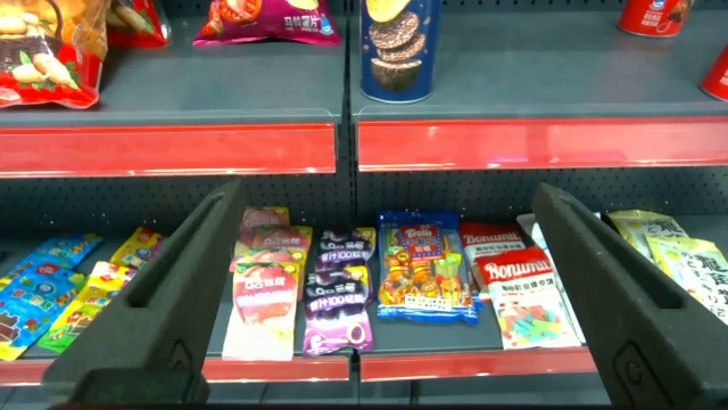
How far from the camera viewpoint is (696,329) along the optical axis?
0.238 feet

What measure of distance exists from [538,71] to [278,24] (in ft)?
0.933

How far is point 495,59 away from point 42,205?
86.3 centimetres

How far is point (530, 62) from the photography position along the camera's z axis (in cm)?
37.6

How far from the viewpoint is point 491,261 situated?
0.660 metres

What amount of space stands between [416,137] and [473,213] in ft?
1.757

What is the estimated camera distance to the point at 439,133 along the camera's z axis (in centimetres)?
29.0

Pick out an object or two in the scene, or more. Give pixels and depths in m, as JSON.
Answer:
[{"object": "flat candy packets", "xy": [422, 268], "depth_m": 0.656}]

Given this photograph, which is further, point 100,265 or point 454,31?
point 100,265

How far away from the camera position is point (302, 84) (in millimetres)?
337

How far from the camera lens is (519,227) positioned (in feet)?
2.488

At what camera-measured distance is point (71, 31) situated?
1.059 ft

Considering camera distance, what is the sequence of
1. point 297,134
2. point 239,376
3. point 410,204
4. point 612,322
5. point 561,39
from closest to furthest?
point 612,322
point 297,134
point 561,39
point 239,376
point 410,204

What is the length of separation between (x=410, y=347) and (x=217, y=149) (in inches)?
17.01

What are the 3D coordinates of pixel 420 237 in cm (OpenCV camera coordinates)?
(10.0, 4.8, 70.1)

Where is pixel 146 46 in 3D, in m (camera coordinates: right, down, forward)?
(-0.263, -0.196, 0.428)

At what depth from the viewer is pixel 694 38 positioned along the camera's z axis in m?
0.435

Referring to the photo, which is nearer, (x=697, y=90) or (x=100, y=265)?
(x=697, y=90)
